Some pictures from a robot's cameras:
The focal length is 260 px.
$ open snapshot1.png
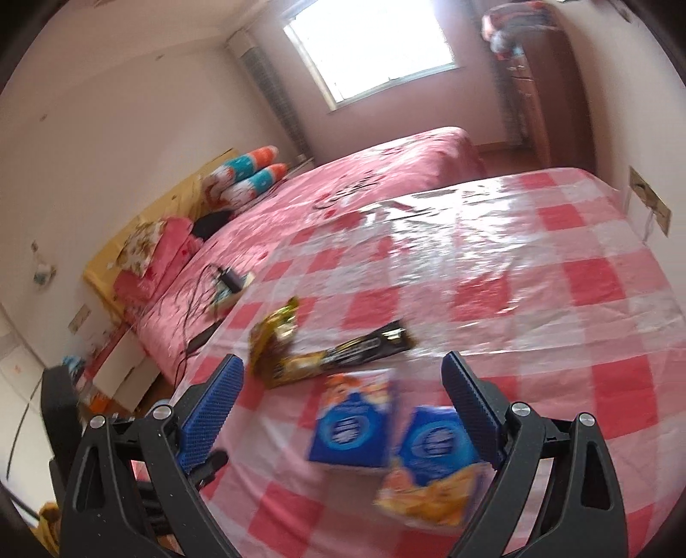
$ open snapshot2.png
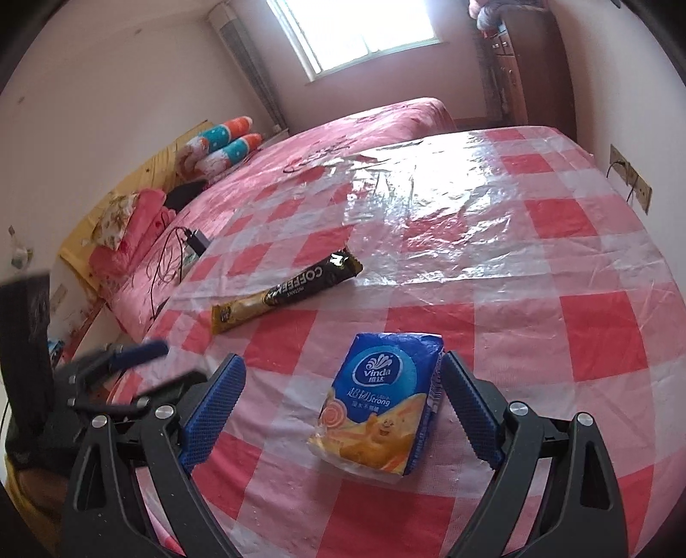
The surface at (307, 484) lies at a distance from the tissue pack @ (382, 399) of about 0.2 feet.
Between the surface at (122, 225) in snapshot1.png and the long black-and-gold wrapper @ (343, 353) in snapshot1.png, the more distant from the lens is the surface at (122, 225) in snapshot1.png.
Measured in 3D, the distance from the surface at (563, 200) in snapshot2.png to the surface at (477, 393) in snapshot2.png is 0.7 feet.
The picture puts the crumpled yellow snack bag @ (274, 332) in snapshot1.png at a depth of 0.8 feet.
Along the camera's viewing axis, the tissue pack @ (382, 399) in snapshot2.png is 0.4 feet out.
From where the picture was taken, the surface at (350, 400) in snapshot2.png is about 0.4 feet away.
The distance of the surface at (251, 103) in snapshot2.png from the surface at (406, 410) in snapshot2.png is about 11.3 feet.
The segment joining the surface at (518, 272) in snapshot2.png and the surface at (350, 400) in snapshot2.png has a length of 0.4 feet.
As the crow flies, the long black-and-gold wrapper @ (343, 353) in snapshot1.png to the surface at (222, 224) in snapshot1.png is 6.6 feet.
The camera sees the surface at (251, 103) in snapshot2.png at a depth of 8.1 feet.
